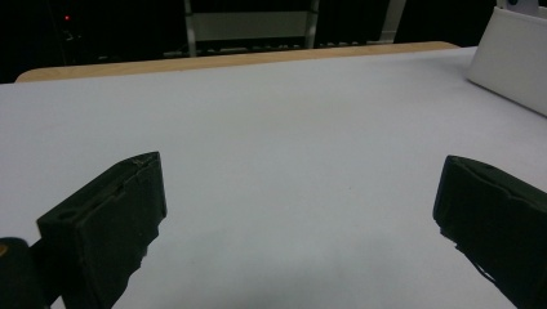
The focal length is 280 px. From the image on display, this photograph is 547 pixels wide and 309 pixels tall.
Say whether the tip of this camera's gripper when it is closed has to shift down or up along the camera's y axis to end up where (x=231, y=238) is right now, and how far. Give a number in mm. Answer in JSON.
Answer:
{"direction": "down", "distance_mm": 45}

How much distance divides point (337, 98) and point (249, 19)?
1543 mm

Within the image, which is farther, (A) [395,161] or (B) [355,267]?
(A) [395,161]

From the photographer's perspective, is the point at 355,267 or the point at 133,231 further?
the point at 355,267

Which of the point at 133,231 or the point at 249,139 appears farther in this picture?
the point at 249,139

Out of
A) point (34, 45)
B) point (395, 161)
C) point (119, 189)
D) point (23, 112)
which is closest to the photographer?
point (119, 189)

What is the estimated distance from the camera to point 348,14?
231.7 centimetres

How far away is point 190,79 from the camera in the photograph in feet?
1.15

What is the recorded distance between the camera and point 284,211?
0.641ft

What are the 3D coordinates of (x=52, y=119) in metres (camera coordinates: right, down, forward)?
(-0.210, -0.034, 0.263)

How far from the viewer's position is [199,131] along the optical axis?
26.3 cm

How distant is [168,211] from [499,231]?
0.17m

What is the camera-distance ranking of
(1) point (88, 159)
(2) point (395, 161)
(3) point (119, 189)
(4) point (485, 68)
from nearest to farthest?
(3) point (119, 189) → (1) point (88, 159) → (2) point (395, 161) → (4) point (485, 68)

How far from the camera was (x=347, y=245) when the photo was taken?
177 mm

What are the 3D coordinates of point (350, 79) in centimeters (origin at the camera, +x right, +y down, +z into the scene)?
(10.4, -10.4, 38.2)

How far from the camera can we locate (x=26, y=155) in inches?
8.72

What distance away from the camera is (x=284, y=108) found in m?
0.31

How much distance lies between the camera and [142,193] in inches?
3.07

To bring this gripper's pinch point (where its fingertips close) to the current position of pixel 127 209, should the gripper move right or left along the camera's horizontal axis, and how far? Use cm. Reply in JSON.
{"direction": "left", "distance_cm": 4.7}

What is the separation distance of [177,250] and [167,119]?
15.1 cm

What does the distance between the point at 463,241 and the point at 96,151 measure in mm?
254

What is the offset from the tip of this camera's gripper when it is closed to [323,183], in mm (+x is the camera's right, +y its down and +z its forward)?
(29, 15, 106)

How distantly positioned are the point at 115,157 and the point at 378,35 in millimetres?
2771

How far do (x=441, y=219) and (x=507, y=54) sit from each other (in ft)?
1.26

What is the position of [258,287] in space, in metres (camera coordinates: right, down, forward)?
(-0.008, 0.073, 0.153)

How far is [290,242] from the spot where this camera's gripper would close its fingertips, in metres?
0.08

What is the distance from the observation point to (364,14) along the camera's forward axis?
7.749 feet
